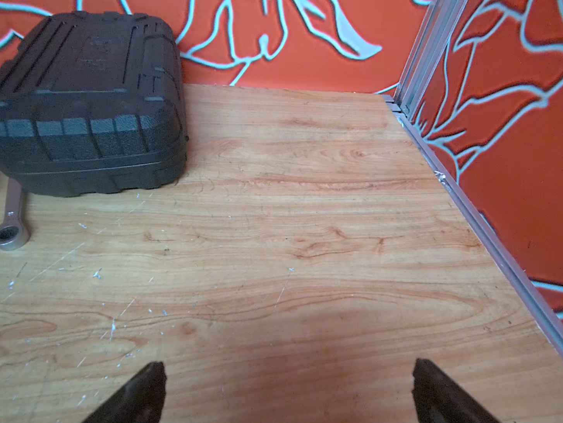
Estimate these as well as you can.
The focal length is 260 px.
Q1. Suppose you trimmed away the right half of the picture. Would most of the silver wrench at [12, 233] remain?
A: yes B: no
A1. A: yes

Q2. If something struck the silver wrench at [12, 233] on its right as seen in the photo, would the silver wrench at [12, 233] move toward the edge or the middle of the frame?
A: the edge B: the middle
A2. A: the edge

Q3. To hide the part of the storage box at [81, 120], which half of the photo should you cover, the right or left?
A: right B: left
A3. B: left

